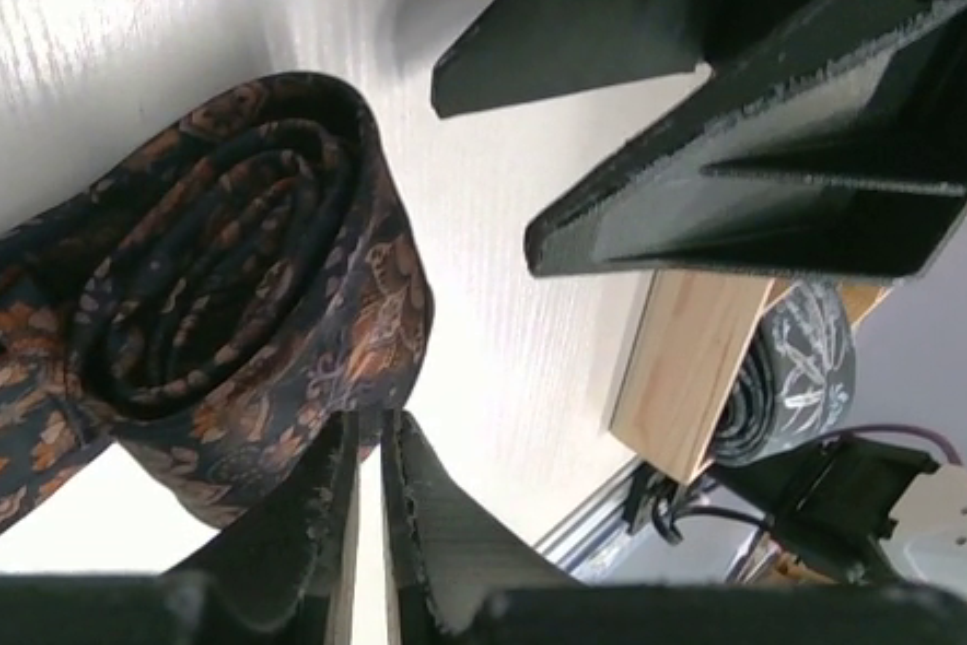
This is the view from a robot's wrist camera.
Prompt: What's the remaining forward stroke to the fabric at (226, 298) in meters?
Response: 0.029

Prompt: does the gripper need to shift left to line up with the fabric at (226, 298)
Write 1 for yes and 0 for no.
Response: 1

